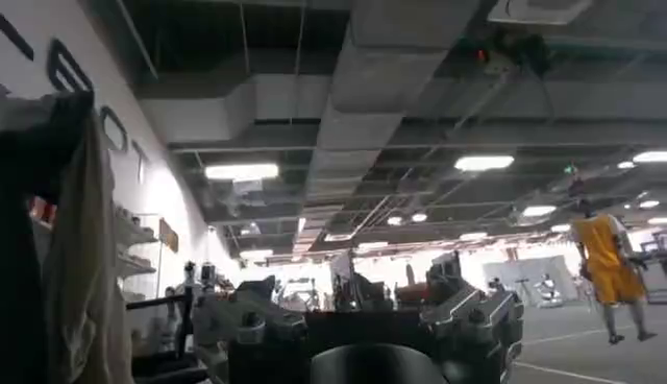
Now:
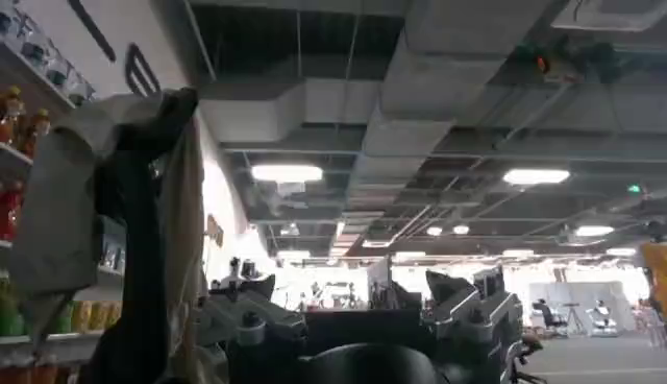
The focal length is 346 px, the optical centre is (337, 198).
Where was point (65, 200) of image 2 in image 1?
out of view
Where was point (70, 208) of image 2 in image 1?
out of view
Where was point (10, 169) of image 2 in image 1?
out of view
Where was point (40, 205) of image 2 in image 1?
out of view
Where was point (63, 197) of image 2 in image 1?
out of view
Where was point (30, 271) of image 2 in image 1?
out of view
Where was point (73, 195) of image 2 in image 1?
out of view
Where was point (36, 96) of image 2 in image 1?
out of view
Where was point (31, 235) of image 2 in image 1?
out of view
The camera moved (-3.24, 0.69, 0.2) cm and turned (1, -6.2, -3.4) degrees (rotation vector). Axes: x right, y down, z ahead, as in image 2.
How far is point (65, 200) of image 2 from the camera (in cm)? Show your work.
Same point in image 1: out of view, so can't triangulate
Depth ≈ 35.5 cm
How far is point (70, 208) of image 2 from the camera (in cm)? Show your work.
Same point in image 1: out of view, so can't triangulate
Depth ≈ 35.6 cm
